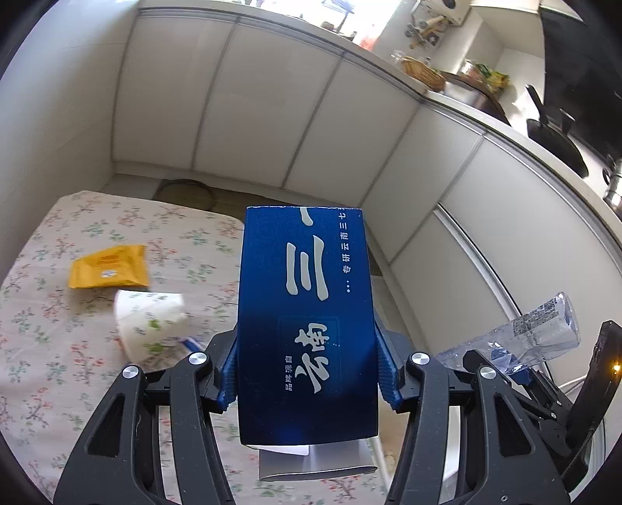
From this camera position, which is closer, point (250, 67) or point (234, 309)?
point (234, 309)

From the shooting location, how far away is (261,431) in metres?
0.069

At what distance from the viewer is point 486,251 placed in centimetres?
54.1

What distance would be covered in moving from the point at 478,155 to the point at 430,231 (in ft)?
1.036

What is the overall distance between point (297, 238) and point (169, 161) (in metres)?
0.972

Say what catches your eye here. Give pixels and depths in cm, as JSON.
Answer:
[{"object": "tipped white paper cup", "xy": [150, 315], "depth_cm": 20.3}, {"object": "yellow packet", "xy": [109, 268], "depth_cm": 25.2}]

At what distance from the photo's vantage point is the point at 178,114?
667 millimetres

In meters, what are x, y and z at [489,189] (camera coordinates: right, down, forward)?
(0.520, -0.188, 0.540)

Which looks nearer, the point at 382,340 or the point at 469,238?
the point at 382,340

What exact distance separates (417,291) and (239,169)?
0.825 meters

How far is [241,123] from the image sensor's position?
76.6 cm

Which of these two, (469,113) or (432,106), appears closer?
(469,113)

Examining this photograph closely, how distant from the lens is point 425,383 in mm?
60

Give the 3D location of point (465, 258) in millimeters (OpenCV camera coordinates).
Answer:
(458, 13, 608)

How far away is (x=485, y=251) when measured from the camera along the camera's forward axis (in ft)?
1.791

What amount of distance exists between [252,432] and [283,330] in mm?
43

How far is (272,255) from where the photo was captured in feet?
0.311

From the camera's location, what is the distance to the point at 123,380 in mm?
52
